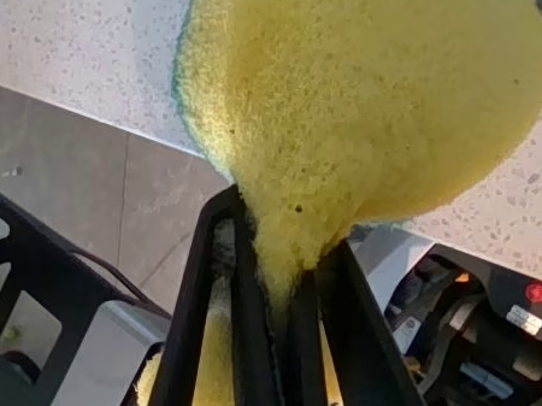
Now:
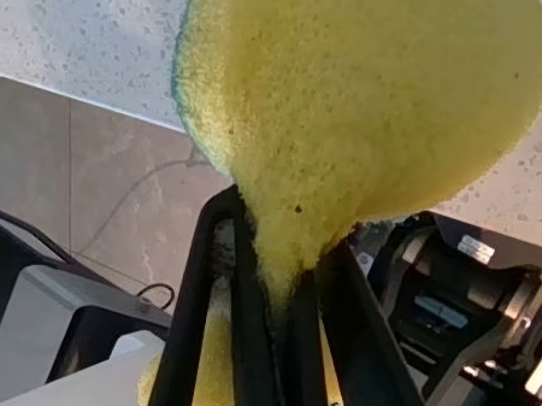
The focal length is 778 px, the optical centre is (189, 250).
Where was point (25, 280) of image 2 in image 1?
[104, 314]
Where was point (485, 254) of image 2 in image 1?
[534, 325]
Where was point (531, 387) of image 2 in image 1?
out of view
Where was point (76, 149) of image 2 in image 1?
[128, 199]
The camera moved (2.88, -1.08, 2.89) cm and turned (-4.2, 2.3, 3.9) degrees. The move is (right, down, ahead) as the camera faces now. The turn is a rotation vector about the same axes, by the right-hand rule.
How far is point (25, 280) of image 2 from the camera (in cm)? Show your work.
Match in image 1: (104, 314)
Lens distortion: small
Corrected for the turn = (104, 314) rotated by (4.2, -2.3, -3.9) degrees = (75, 264)
Shift in x = 75 - 25 = 50 px
Pixels from centre = 75 - 189 = -114 px
Depth = (focal length * move right - pixels from centre * move ahead) / shift = (778 * 2.88 - (-114) * 2.89) / 50 = (2240.64 - (-329.46)) / 50 = 2570.1 / 50 = 51.4 cm
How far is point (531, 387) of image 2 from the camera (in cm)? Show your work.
Match in image 1: out of view, so can't triangulate
Estimated depth: about 103.6 cm
